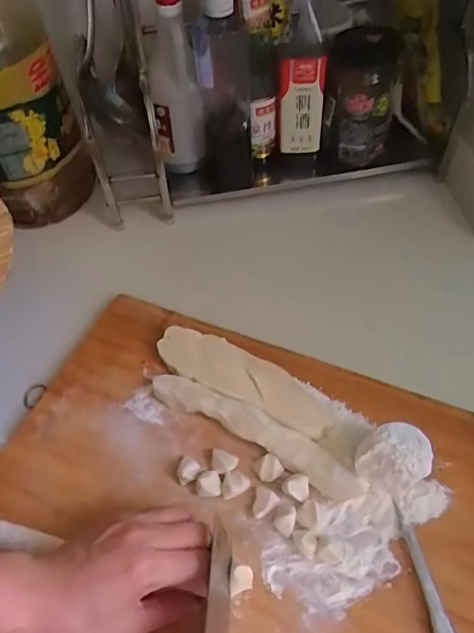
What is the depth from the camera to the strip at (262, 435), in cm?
46.2
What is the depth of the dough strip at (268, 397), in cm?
48.9
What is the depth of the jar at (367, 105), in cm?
61.6
